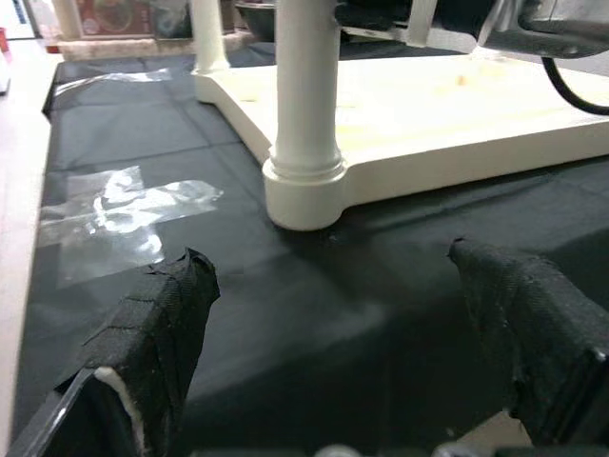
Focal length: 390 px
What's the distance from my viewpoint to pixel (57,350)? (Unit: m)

about 0.170 m

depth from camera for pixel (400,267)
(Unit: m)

about 0.218 m

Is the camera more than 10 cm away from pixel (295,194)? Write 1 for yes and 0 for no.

1

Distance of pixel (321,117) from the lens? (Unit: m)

about 0.216 m

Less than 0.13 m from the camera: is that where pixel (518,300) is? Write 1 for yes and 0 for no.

1

